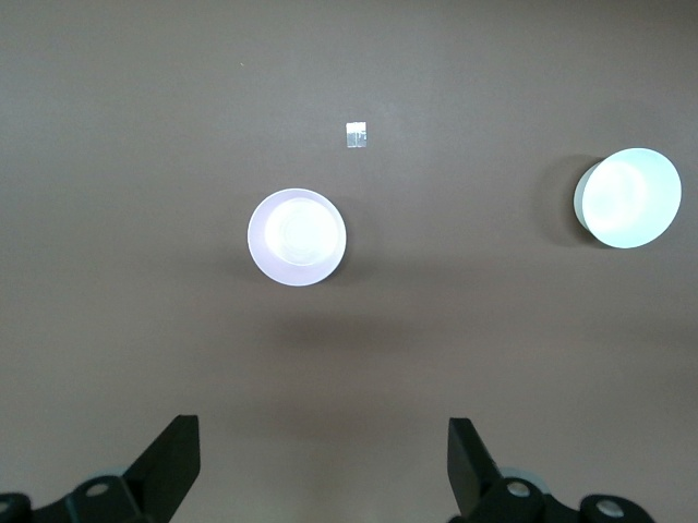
Depth reading at the white bowl at <628, 196>? Roughly is fine.
52 cm.
Is the width of the white bowl at <628, 196> above 27 cm? (yes/no)
No.
I want to know how far the white bowl at <628, 196> is from the pink bowl at <296, 235>. Roughly is fine.
42 cm.
